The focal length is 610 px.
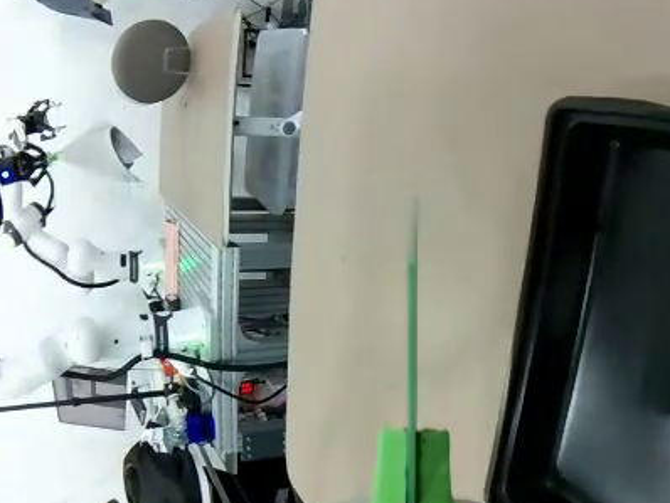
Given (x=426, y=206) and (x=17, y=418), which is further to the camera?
(x=17, y=418)

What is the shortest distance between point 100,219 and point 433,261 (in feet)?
8.757

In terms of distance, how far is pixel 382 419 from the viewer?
422mm

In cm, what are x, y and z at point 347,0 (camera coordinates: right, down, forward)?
(0.6, -20.6, 46.7)

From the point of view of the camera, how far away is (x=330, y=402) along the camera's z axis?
0.510 meters

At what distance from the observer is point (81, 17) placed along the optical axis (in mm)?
2559

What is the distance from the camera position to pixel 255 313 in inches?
75.88

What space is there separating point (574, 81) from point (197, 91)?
1.576 metres

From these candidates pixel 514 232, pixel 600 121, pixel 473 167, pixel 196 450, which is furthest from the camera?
pixel 196 450

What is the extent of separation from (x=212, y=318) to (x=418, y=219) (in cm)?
124.9

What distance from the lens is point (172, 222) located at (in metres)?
2.112

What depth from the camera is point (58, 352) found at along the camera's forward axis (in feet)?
4.439

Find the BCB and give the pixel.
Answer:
[413,320]

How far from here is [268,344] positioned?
1.649 m

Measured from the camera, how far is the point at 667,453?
0.202m

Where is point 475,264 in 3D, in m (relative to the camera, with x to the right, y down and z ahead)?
(0.076, 0.007, 0.322)

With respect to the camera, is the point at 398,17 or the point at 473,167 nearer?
the point at 473,167

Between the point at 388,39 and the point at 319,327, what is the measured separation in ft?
0.824
